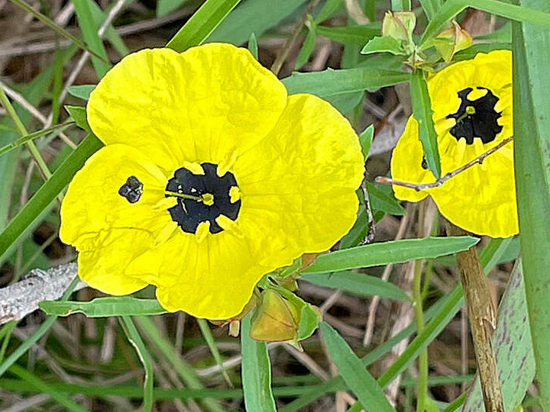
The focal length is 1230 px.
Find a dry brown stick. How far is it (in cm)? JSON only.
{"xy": [448, 175], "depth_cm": 18.5}
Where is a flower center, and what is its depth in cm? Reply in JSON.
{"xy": [202, 197], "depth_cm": 18.9}
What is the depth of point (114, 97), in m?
0.173
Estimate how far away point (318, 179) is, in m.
0.177
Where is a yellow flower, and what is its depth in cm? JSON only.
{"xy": [207, 178], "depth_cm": 19.2}
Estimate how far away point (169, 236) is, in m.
0.188
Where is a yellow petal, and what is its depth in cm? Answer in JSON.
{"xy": [186, 103], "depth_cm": 18.0}
